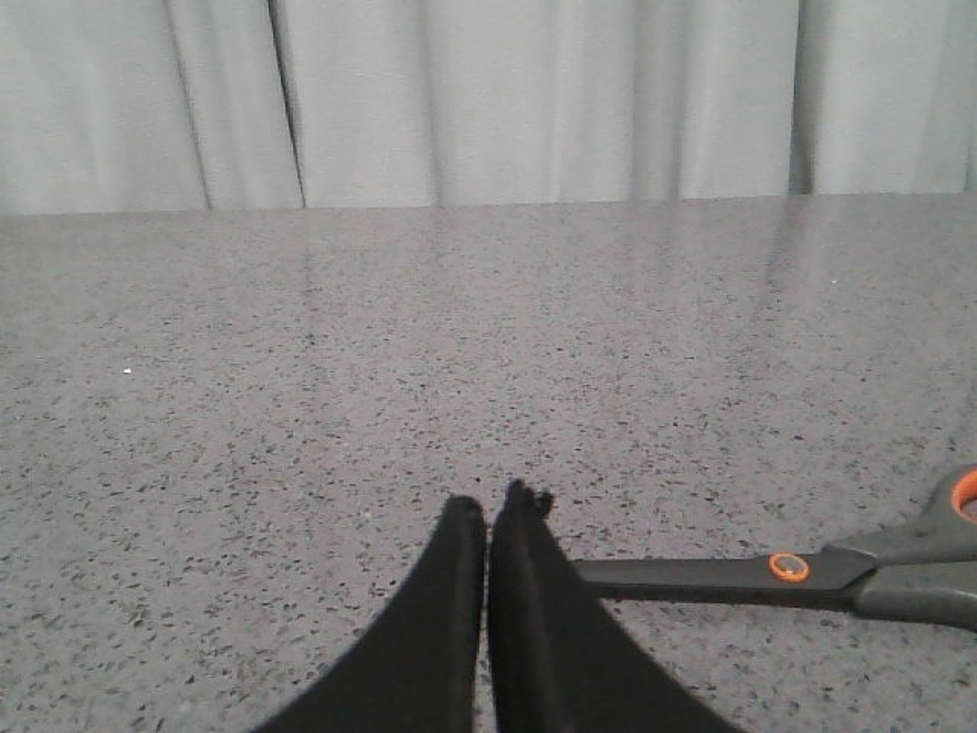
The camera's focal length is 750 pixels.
(1) Suppose you drive the end effector forward by 170 millimeters. Would you still come up short of the scissors at pixel (910, 571)? Yes or no?
Solution: No.
(2) In the end effector's frame, what is the left/right and up/down move toward the scissors at pixel (910, 571) (millimeters)? Leave out the unit. Use signs: + is left and down.
Solution: -120, +65
